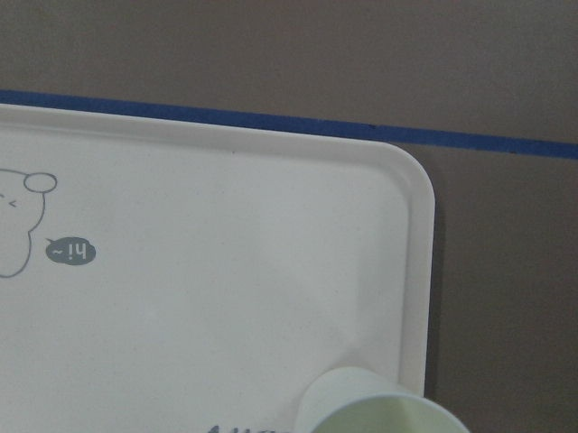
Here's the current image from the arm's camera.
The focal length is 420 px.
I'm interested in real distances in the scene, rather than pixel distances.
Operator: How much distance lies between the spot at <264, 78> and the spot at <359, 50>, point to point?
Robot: Approx. 62 mm.
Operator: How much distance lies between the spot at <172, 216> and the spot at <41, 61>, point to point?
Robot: Approx. 127 mm.
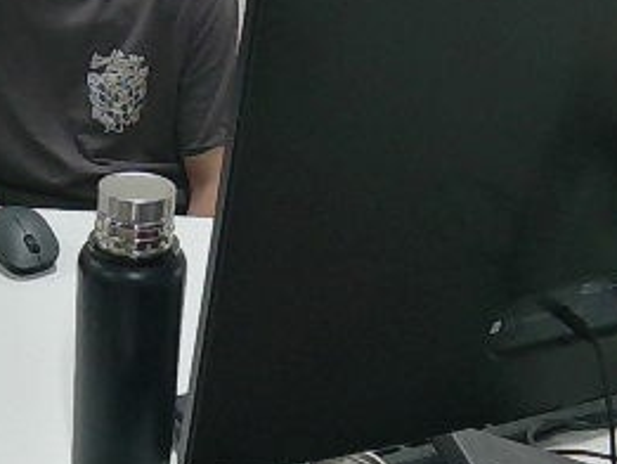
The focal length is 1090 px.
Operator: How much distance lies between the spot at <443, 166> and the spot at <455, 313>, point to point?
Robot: Approx. 94 mm.
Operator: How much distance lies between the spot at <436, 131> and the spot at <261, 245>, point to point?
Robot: Approx. 97 mm.
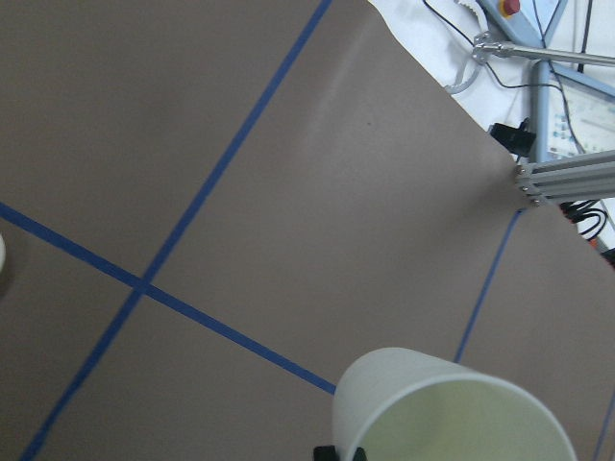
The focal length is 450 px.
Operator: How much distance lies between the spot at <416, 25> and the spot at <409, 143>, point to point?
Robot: Approx. 273 mm.
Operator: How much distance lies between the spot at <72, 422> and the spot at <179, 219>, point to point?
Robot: Approx. 192 mm.
